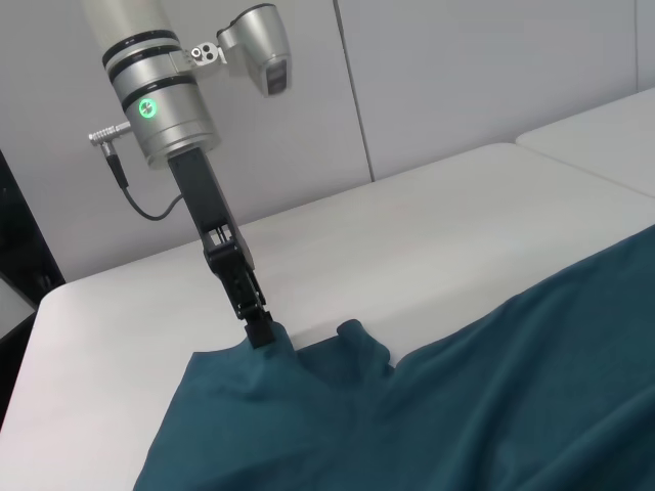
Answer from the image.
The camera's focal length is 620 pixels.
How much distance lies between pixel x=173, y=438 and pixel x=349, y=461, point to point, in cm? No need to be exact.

Around 13cm.

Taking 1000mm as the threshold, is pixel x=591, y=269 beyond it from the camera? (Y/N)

N.

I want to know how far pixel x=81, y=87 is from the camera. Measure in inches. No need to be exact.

Around 26in.

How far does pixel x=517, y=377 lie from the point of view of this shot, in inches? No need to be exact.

Around 15in.

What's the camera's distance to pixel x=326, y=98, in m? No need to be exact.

Around 0.73m.

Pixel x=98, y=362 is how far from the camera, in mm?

Around 542mm.

